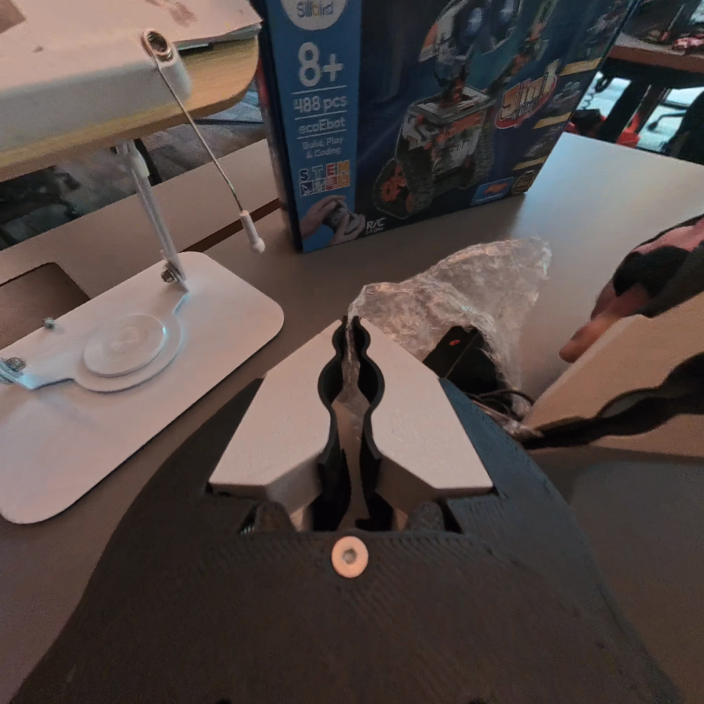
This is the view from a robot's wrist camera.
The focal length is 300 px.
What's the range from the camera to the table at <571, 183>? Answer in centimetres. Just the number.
40.5
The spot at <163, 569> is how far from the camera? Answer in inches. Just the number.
2.0
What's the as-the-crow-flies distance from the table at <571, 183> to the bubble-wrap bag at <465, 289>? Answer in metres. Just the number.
0.406
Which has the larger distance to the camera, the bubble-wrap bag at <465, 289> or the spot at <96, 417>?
spot at <96, 417>
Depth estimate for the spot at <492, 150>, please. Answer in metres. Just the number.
0.311
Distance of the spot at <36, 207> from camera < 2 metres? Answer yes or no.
yes
